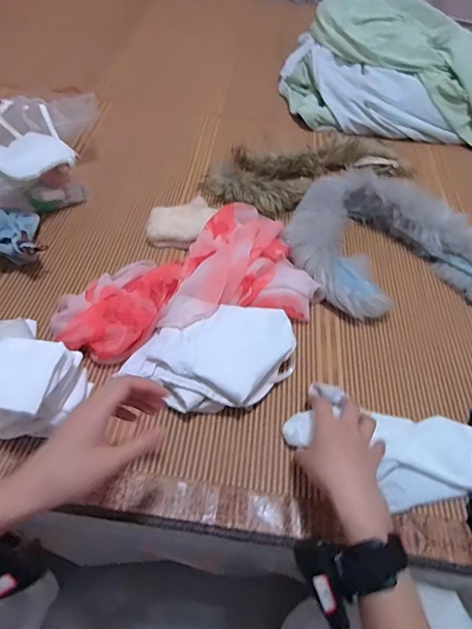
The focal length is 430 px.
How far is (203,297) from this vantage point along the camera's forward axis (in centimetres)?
61.4

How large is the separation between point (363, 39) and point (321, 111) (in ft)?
0.836

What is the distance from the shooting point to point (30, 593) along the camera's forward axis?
635mm

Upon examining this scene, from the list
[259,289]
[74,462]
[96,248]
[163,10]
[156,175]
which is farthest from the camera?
[163,10]

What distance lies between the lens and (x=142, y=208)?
0.790 meters

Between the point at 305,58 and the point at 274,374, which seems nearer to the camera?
the point at 274,374

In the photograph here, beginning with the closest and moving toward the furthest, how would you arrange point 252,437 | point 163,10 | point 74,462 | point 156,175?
point 74,462 < point 252,437 < point 156,175 < point 163,10

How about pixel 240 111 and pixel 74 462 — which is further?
pixel 240 111

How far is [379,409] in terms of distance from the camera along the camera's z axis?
22.71 inches

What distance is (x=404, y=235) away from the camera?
0.784m

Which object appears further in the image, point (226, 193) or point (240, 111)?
point (240, 111)

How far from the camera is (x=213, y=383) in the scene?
0.522m

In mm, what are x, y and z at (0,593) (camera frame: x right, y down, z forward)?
(-184, 217, 342)

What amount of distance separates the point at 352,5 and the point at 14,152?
95.6 centimetres

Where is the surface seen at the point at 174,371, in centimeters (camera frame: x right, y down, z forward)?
(-7.6, 6.9, 53.1)

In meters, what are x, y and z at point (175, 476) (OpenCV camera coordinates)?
(-0.069, 0.184, 0.493)

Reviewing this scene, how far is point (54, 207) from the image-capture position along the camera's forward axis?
76.1 cm

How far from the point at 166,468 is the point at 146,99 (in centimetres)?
87.8

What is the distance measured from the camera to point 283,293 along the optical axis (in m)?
0.652

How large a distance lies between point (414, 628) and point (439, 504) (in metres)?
0.188

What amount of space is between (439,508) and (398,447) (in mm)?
75

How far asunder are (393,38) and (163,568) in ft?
4.416

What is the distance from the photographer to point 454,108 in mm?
986
